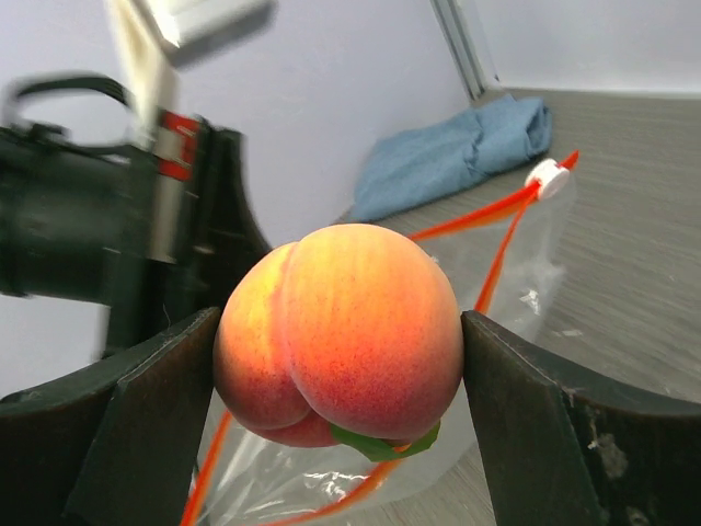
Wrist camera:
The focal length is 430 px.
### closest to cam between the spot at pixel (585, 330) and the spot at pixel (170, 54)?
The spot at pixel (170, 54).

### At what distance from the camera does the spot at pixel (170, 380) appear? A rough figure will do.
Estimated at 11 centimetres.

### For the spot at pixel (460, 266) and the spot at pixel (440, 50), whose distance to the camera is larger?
the spot at pixel (440, 50)

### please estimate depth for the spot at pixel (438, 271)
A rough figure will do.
It's 13 centimetres away.

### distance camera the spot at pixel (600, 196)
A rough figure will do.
Maybe 46 centimetres.

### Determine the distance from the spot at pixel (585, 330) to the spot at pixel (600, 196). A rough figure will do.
The distance is about 17 centimetres.

